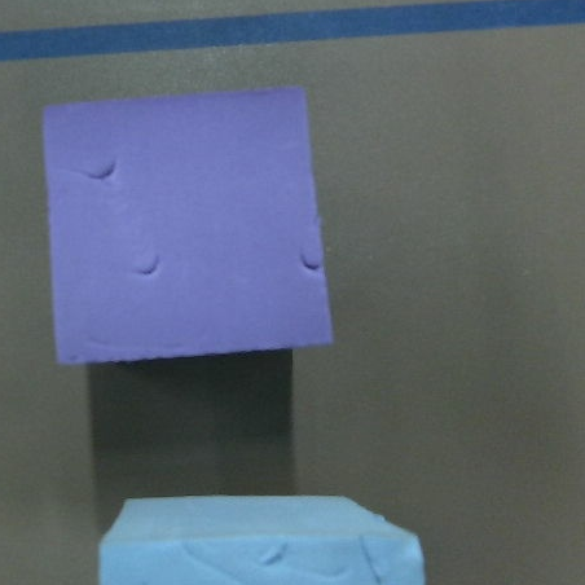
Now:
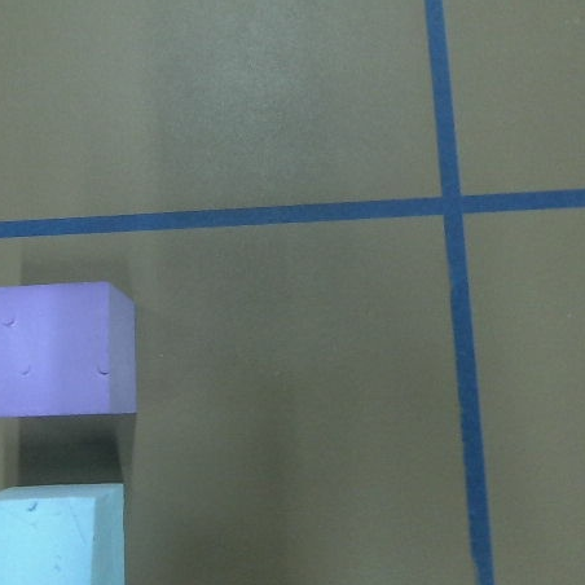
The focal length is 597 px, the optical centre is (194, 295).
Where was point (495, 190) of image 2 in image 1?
out of view
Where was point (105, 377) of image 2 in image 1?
[317, 274]
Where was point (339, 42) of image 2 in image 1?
out of view
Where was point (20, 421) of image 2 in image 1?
[87, 371]
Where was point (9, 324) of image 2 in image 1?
[106, 175]
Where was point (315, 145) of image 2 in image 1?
out of view
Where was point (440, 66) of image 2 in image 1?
out of view
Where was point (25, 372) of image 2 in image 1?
[148, 270]
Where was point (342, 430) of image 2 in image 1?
out of view
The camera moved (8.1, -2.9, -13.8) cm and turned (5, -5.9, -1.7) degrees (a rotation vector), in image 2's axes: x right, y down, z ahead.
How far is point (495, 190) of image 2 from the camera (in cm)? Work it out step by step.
Same point in image 1: out of view, so can't triangulate
Estimated depth ≈ 32.4 cm
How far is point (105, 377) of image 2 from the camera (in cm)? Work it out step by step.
Same point in image 1: (317, 274)
Lens distortion: small
Without the rotation = (317, 274) rotated by (-5, 5.9, 1.7) degrees = (383, 331)
Parallax in x = 383 - 105 = 278 px
Pixels from centre = 383 - 194 = 189 px
Depth = (focal length × move right - pixels from centre × move ahead) / parallax = (597 × 8.1 - 189 × (-13.8)) / 278 = (4835.7 - (-2608.2)) / 278 = 7443.9 / 278 = 26.8 cm
